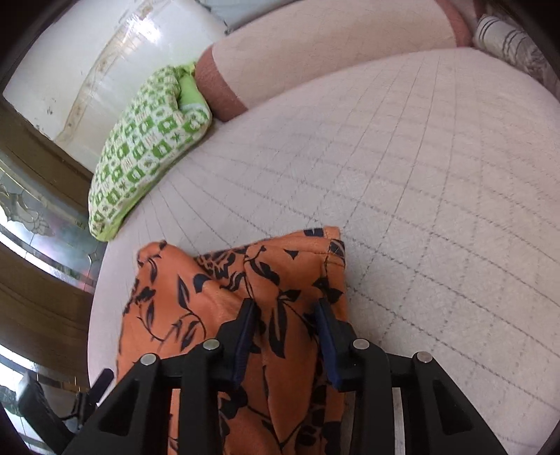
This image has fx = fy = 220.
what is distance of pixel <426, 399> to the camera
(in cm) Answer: 4.3 centimeters
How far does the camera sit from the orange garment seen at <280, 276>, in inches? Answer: 4.9 inches
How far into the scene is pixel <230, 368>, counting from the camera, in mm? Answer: 67 millimeters
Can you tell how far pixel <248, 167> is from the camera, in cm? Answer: 29.8 centimeters
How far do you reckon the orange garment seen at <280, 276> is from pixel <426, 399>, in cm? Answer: 9.9 centimeters
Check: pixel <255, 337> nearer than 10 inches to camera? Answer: Yes
